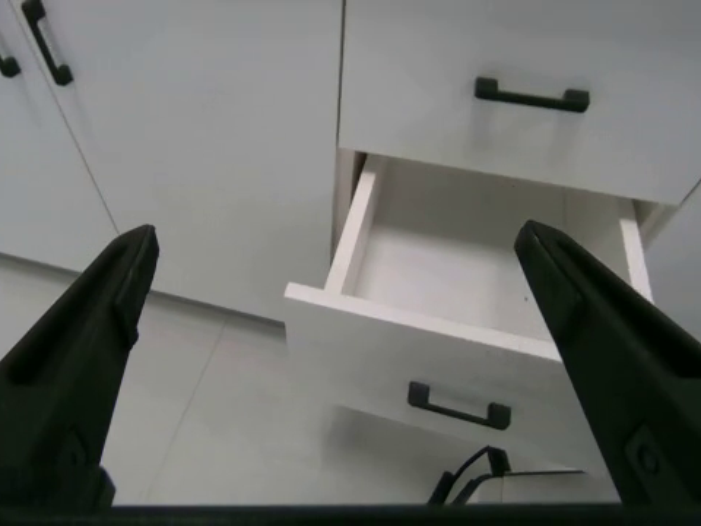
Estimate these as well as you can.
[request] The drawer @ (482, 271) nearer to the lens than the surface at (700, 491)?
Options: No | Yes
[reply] No
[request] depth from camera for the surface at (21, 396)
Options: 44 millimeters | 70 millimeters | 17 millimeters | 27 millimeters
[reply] 70 millimeters
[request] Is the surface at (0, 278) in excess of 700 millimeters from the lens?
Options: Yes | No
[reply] Yes
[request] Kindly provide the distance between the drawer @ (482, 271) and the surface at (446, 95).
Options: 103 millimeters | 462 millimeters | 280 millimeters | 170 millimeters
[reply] 280 millimeters
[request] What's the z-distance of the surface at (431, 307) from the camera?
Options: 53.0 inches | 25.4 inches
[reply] 25.4 inches
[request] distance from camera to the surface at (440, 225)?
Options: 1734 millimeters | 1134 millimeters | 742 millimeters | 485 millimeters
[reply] 742 millimeters
